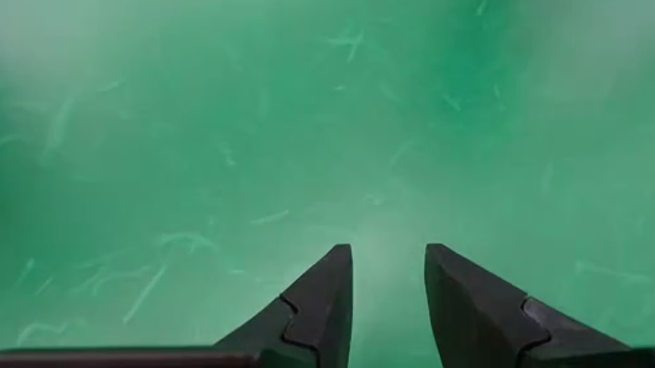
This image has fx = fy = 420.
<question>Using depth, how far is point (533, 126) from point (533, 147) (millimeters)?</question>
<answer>12 mm</answer>
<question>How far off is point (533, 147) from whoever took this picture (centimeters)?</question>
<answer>19.1 cm</answer>
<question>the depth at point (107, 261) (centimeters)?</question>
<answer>18.5 cm</answer>
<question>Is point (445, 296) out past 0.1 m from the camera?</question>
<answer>No</answer>
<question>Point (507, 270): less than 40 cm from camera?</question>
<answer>Yes</answer>
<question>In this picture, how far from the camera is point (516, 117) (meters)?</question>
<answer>0.199 m</answer>
